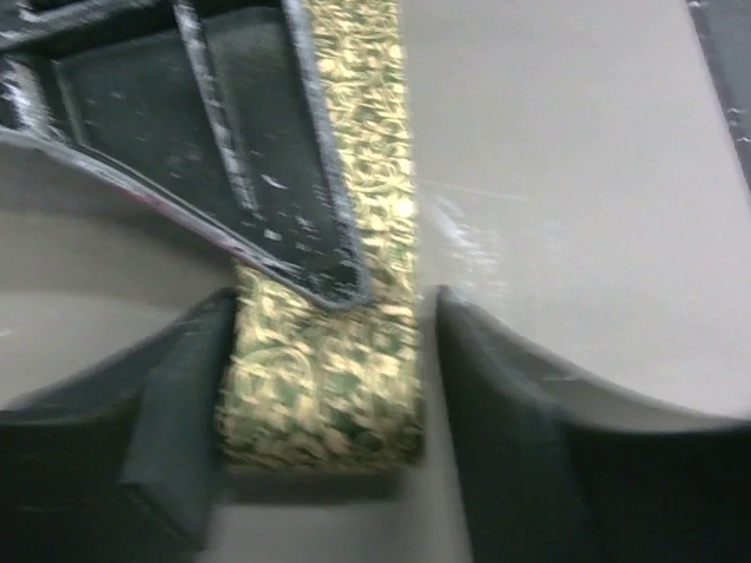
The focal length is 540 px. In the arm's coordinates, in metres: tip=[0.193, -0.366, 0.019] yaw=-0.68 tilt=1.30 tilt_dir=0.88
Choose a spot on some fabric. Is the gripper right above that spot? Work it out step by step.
Fabric: at (322, 393)
Going straight down, the gripper lands at: (335, 301)
Error right in the image ≈ -0.003 m
Error up in the image ≈ -0.028 m
Image right, in the arm's axes = (cos(yaw), sin(yaw)) = (cos(-0.68), sin(-0.68)) = (0.778, -0.629)
Image up, in the arm's axes = (-sin(yaw), cos(yaw)) = (0.629, 0.778)
Move = error right · image right + error up · image up = -0.003 · (0.778, -0.629) + (-0.028) · (0.629, 0.778) = (-0.020, -0.020) m
Target = tip + move = (0.193, -0.366) + (-0.020, -0.020) = (0.173, -0.386) m
Length of the move = √((-0.020)² + (-0.020)²) = 0.028 m
Lined up (within 0.02 m)? 0.028 ≥ 0.02, so no
